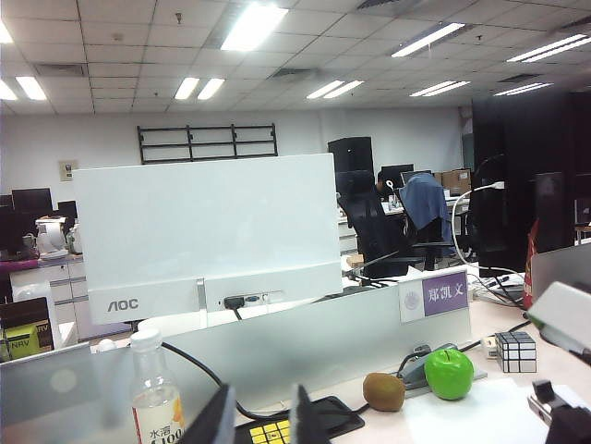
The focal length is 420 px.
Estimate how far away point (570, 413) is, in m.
0.217
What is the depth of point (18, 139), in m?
5.827
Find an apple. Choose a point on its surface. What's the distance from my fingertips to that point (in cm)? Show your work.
Where the fingertips would meet: at (262, 391), depth ≈ 9.5 cm
Apple: at (448, 367), depth ≈ 69.5 cm
Forward = object depth − fingertip depth = 69.5 − 9.5 = 60.0 cm
Right of the fingertips ≈ 24.8 cm
Down from the fingertips ≈ 20.0 cm
Distance = √(forward² + right² + down²) = √(60.0² + 24.8² + 20.0²) = 67.9 cm
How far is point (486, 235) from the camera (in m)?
1.212
